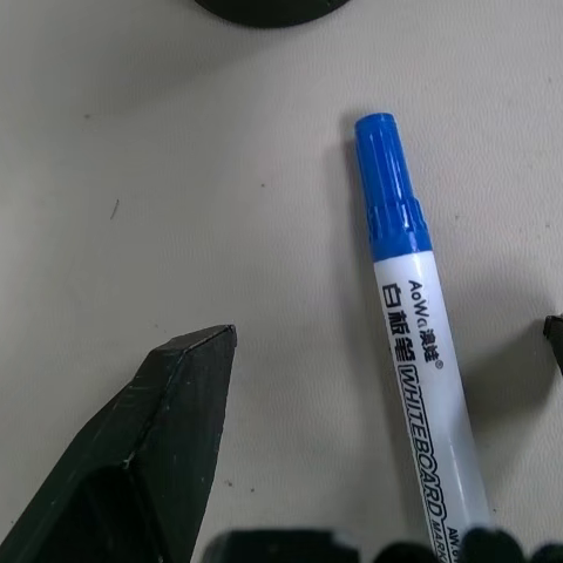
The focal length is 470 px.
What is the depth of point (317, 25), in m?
0.119
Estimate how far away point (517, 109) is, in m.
0.113
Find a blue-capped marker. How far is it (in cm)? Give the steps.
Pixel: (442, 442)
Edges: (390, 342), (449, 330)
Apparent size = √((449 − 390)² + (342 − 330)²) = 60 px
Actual size ≈ 1.3 cm
Depth = focal length × actual size ÷ apparent size = 470 × 1.3 ÷ 60 = 10.2 cm
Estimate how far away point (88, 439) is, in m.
0.062
